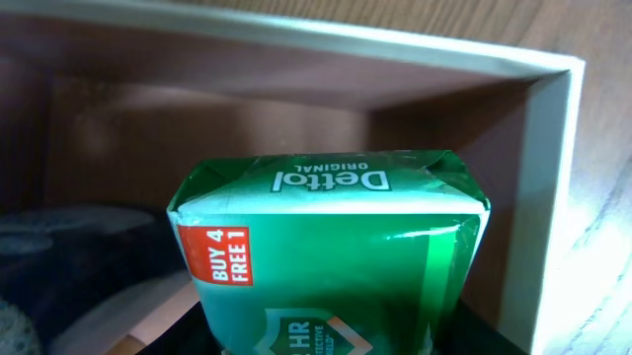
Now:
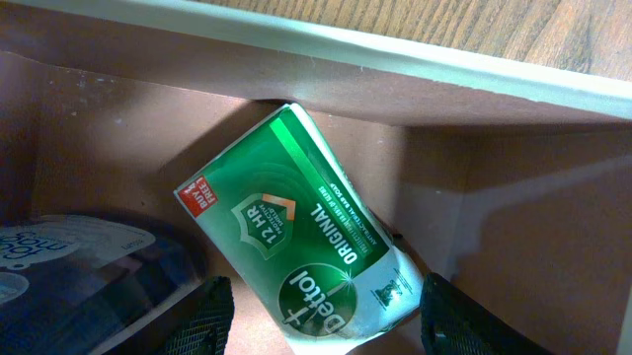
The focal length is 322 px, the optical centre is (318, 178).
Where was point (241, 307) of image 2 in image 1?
hidden
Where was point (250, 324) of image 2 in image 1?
hidden
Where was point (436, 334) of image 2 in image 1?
on the gripper
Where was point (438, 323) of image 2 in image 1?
on the gripper
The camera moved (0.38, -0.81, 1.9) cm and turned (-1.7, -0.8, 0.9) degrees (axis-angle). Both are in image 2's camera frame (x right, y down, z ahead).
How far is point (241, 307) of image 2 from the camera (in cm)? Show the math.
Match in image 1: hidden, so can't triangulate
Depth ≈ 14.4 cm
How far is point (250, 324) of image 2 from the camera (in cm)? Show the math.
Match in image 1: hidden, so can't triangulate
Depth ≈ 14.4 cm
